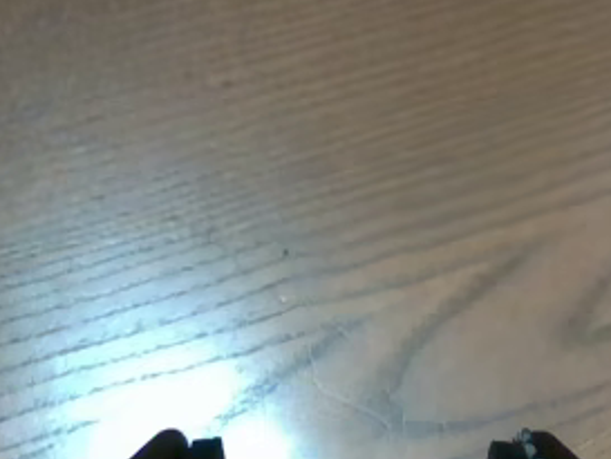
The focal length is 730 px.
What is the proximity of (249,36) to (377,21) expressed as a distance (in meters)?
0.047

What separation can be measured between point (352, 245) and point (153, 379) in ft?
0.280

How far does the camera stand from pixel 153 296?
25.2 cm

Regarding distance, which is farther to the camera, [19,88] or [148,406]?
[148,406]

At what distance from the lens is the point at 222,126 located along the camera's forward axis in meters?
0.247

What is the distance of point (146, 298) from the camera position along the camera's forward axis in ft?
0.826

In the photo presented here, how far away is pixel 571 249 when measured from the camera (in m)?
0.304

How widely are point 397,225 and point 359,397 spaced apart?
0.070 metres

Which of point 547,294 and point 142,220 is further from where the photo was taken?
point 547,294

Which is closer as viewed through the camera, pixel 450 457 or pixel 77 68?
pixel 77 68

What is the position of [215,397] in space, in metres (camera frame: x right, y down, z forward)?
(-0.032, 0.060, 0.267)

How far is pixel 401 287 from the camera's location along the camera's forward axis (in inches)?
11.09

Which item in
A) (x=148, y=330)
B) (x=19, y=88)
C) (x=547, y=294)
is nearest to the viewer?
(x=19, y=88)

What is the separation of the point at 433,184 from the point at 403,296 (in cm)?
4.5

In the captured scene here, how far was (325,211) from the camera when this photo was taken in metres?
0.265

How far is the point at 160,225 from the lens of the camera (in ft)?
0.813

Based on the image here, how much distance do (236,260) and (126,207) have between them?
42 mm

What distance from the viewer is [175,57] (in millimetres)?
238

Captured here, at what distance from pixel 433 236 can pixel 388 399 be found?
0.223 ft

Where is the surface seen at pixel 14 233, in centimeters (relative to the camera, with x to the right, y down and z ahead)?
(-9.0, 0.1, 23.4)

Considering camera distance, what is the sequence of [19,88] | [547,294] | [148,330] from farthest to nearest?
[547,294] > [148,330] > [19,88]

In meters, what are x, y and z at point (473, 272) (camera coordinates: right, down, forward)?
(0.068, 0.017, 0.290)

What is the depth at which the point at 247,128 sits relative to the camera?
0.250 metres
